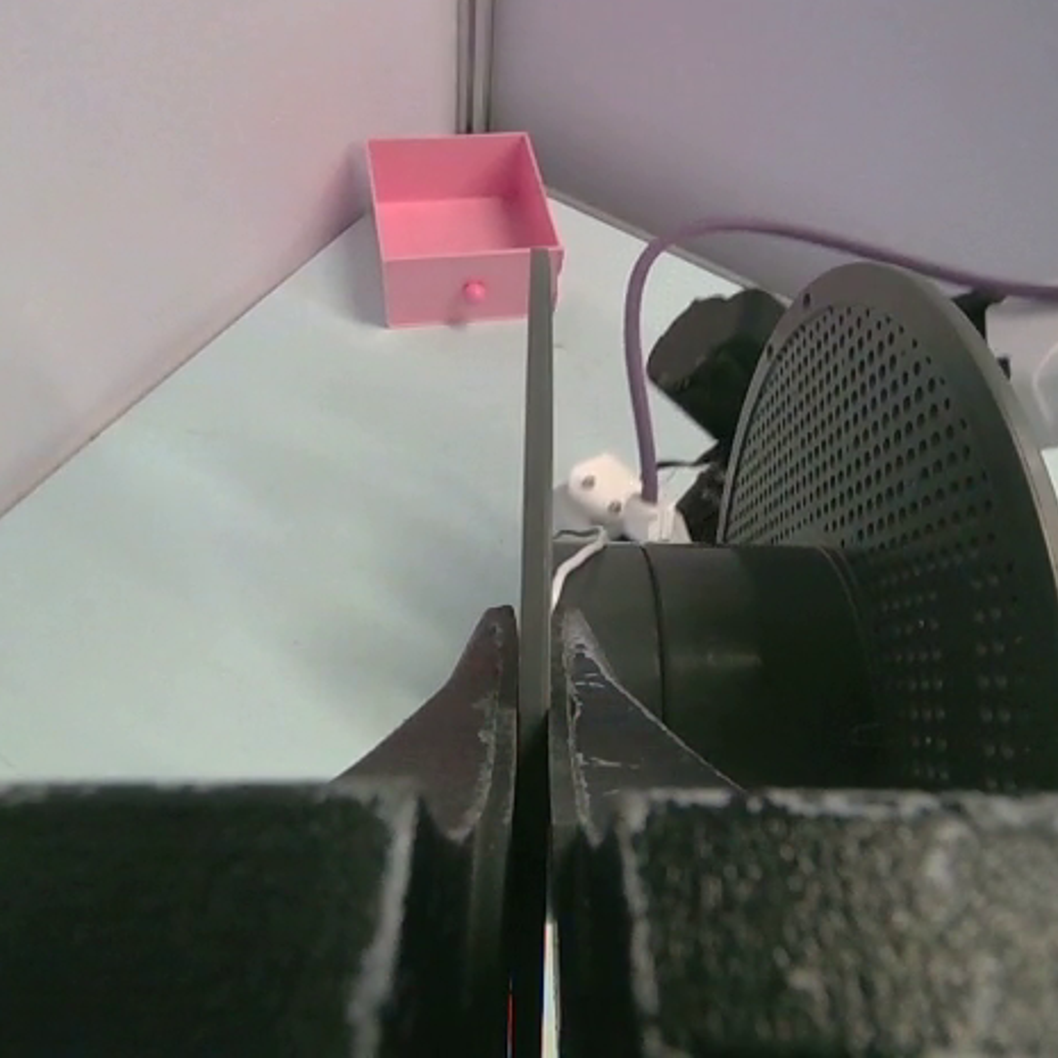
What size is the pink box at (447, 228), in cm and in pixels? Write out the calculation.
Real size ≈ 16.5 cm
Edges: (378, 236), (550, 217)
Size in pixels = sqrt((550 - 378)^2 + (236 - 217)^2) = 173 px
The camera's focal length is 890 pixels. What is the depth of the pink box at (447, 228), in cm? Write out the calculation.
Distance from the camera = focal length * real size / size in pixels = 890 * 16.5 / 173 = 84.9 cm
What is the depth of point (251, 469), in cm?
67.9
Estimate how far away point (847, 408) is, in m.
0.177
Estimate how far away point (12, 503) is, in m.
0.647
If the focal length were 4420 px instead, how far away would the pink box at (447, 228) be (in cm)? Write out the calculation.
Distance from the camera = focal length * real size / size in pixels = 4420 * 16.5 / 173 = 421.6 cm
